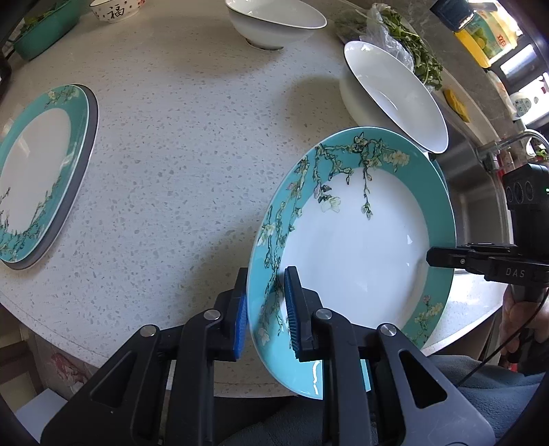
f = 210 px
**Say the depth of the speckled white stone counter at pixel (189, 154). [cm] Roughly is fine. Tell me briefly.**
Close to 21 centimeters.

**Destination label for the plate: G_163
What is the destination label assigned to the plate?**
G_163

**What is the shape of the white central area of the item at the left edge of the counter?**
Round

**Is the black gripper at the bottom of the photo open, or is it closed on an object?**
Closed on a plate

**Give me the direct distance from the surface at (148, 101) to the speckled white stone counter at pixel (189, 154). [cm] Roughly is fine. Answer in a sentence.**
It's about 11 centimeters.

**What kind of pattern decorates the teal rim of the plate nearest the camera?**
Flowering branches

